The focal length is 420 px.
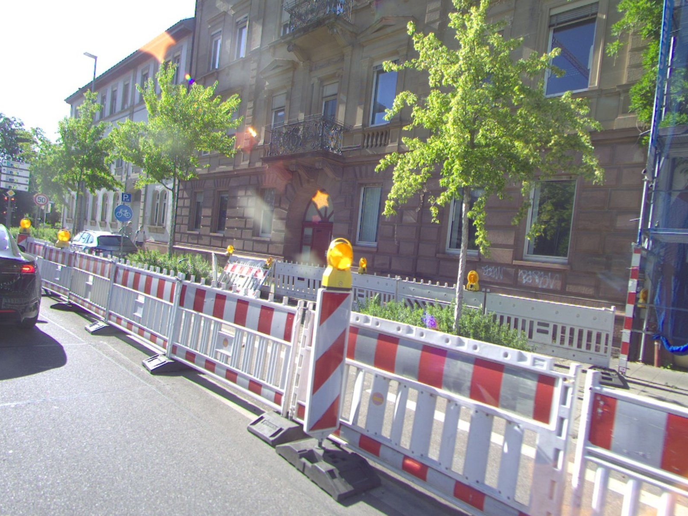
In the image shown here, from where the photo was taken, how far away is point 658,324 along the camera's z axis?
7755mm

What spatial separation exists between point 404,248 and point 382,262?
894 millimetres

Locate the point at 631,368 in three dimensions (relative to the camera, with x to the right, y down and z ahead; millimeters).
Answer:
(4987, 1842, 7147)

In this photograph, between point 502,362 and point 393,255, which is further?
point 393,255

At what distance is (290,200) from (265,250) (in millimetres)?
2230

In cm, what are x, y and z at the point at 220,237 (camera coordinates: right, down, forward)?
(-560, -88, 1945)

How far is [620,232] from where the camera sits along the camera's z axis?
27.3 ft

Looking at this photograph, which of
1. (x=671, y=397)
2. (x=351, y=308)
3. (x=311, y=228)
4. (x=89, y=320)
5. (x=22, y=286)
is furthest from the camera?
(x=311, y=228)

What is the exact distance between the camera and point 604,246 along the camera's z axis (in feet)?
27.9

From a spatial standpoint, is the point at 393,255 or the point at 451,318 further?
the point at 393,255

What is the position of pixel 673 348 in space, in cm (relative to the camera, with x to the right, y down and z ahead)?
(508, 134, 635)

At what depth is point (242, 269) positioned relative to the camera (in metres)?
13.3

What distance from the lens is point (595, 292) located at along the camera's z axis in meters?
8.54

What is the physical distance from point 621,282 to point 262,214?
12909 millimetres

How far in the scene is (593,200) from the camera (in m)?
8.67

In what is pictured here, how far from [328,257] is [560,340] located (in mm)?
9166

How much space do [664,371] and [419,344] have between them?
4.86m

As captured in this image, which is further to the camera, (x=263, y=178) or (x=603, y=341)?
(x=263, y=178)

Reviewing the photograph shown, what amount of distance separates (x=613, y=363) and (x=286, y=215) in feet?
37.6

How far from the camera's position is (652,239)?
7.25 metres

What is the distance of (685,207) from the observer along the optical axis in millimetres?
7691

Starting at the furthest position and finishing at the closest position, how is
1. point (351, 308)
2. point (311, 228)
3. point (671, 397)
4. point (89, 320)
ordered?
point (311, 228), point (89, 320), point (671, 397), point (351, 308)

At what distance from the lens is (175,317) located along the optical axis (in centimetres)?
515
